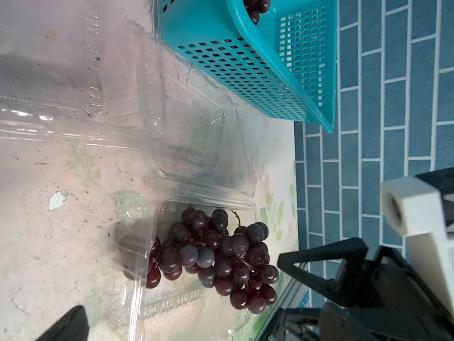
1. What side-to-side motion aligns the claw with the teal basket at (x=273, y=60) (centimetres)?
Right: 5.6 centimetres
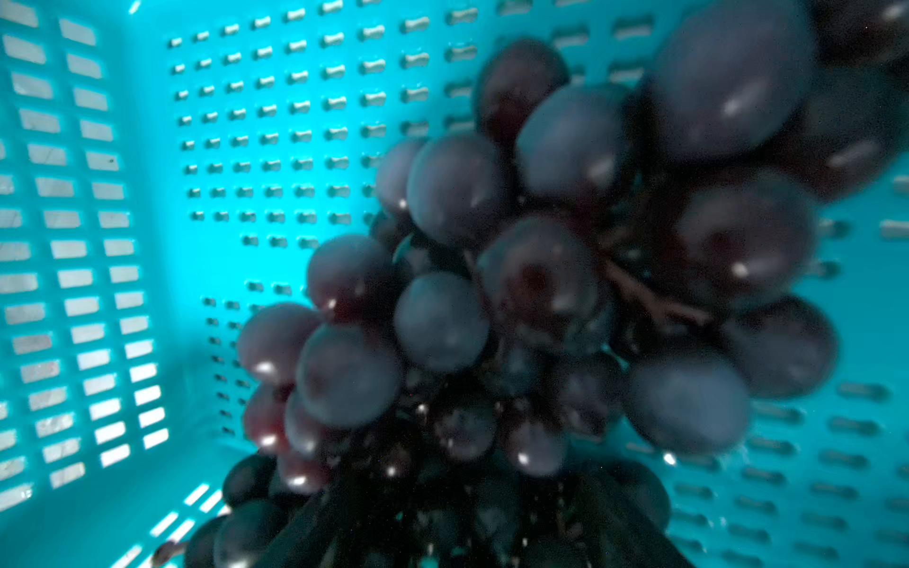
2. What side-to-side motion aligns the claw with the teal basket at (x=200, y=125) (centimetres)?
Left: 10.3 centimetres
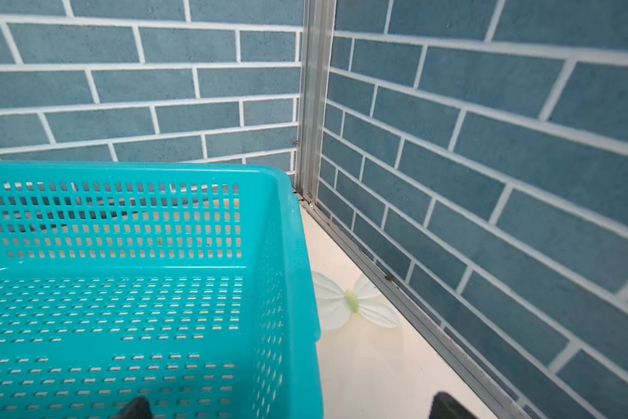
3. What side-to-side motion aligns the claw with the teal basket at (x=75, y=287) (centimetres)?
Left: 21.9 centimetres
